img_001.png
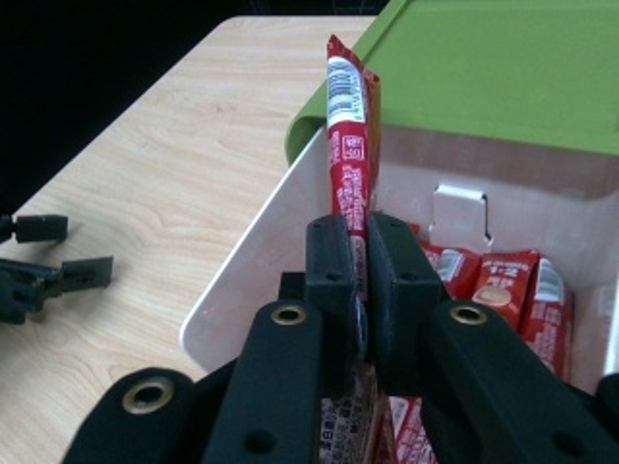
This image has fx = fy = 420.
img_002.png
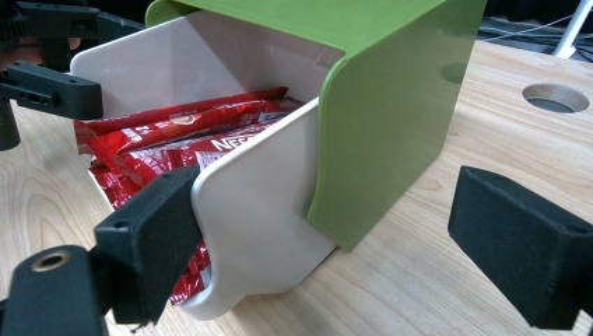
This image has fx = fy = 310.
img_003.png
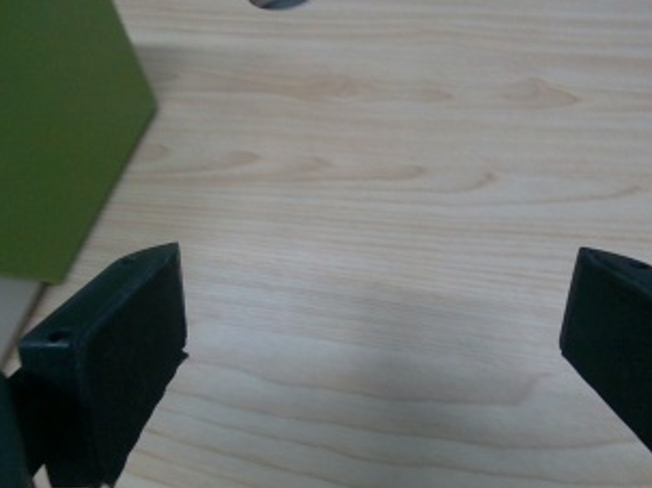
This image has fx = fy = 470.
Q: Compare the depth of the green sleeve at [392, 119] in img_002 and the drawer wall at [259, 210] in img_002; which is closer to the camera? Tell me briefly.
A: The drawer wall.
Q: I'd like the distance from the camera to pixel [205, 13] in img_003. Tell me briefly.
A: Maybe 33.0 cm.
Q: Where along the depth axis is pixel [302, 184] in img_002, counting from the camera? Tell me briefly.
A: It's 12.4 cm away.
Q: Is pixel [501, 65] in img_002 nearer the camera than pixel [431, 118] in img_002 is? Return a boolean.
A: false
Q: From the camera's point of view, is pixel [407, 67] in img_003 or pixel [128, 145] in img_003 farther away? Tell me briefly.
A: Pixel [407, 67] in img_003.
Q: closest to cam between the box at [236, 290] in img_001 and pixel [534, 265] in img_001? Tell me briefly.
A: The closer one is the box at [236, 290] in img_001.
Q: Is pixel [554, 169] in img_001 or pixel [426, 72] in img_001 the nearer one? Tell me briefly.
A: Pixel [554, 169] in img_001 is closer.
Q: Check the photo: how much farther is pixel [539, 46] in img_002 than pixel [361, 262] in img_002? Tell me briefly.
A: Around 136.2 cm, I think.
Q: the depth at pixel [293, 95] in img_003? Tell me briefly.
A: Roughly 27.0 cm.
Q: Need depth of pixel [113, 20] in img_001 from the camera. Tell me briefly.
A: The depth is 92.5 cm.
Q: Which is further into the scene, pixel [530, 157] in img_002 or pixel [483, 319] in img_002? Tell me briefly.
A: Pixel [530, 157] in img_002 lies farther out.
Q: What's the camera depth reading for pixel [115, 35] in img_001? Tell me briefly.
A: Close to 93.3 cm.
